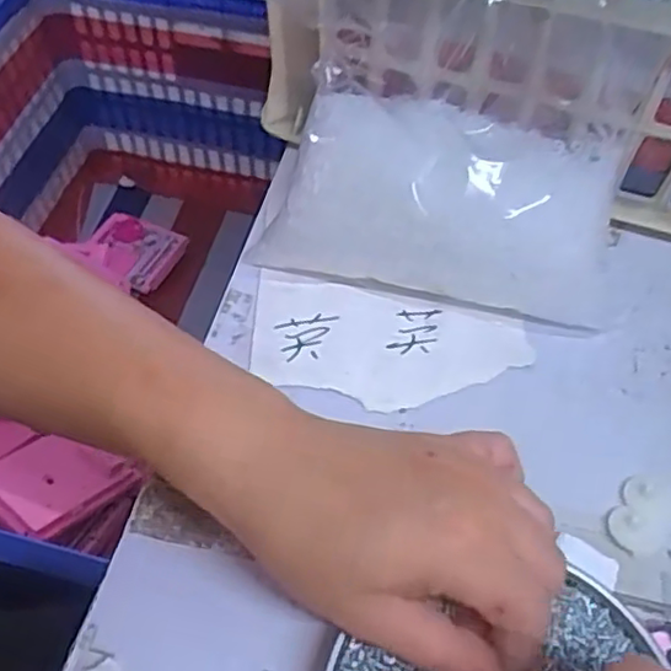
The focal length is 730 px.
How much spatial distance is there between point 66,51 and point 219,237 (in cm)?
40.6

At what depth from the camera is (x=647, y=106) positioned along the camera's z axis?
0.383 meters

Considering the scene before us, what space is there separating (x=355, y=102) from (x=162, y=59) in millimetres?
827

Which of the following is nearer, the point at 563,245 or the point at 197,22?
the point at 563,245

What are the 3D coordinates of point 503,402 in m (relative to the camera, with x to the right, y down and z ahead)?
(0.085, 0.034, 0.375)

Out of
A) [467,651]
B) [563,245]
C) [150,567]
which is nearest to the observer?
[467,651]

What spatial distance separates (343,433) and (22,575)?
0.410 meters

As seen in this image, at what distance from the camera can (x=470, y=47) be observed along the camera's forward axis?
1.270ft

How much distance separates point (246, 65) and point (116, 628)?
3.091 feet

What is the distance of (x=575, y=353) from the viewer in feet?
1.298

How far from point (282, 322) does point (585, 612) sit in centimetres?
19.9

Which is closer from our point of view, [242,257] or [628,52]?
[628,52]

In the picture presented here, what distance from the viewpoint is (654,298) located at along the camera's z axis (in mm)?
419

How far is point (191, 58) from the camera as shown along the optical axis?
110.8 centimetres

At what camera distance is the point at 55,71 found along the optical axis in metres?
1.183

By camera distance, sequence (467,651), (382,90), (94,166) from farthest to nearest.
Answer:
(94,166) > (382,90) > (467,651)

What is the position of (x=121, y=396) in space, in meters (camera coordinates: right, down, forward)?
(-0.083, 0.024, 0.285)

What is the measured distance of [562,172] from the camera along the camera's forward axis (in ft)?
1.184

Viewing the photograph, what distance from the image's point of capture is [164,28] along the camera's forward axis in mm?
1060

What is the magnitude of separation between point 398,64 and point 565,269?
5.97 inches

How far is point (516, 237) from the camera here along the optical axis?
36.4 cm

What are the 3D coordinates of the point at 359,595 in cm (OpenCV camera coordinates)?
(0.8, 8.8, 25.5)

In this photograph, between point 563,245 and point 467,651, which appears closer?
point 467,651
